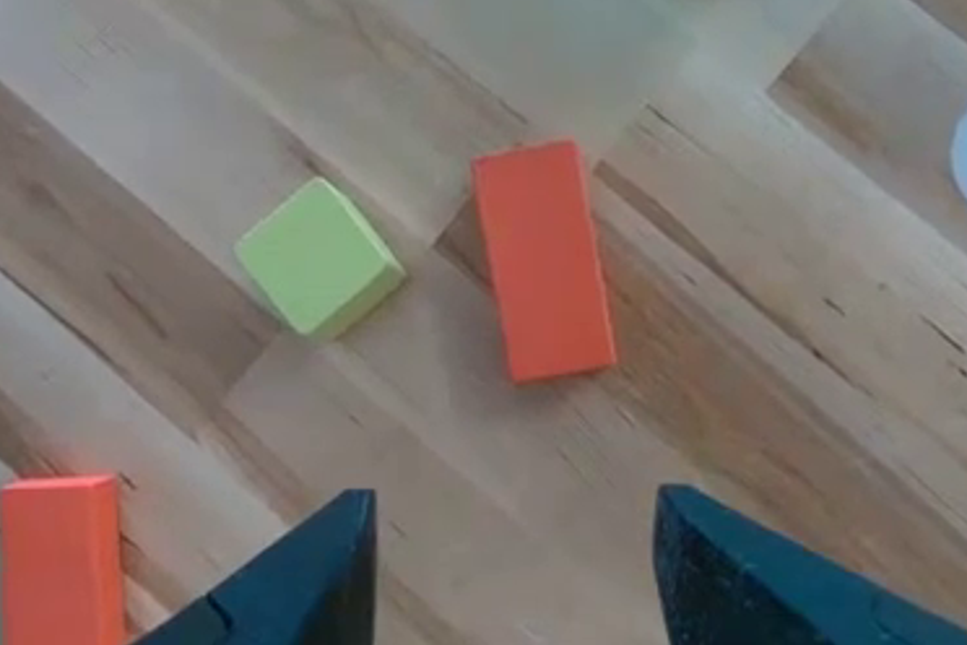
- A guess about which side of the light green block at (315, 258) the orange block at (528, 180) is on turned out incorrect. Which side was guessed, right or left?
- Left.
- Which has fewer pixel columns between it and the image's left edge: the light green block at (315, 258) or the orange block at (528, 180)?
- The light green block.
